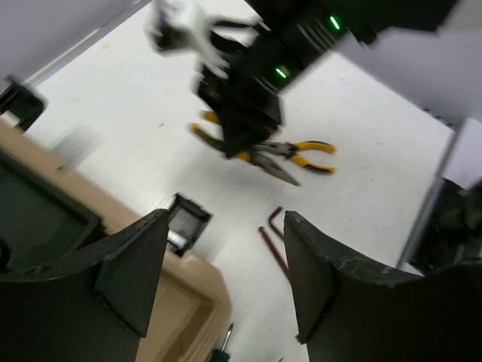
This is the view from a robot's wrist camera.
From the camera's view, the black latch at (19, 101) is on which side of the pliers at (288, 150): right or left?

Left

Sweeping across the image from its right edge, which of the pliers at (288, 150) or the black latch at (19, 101) would the gripper draw level with first?

The pliers

If the camera fired its flash, would the black latch at (19, 101) catch more of that light than the pliers at (288, 150)?

Yes

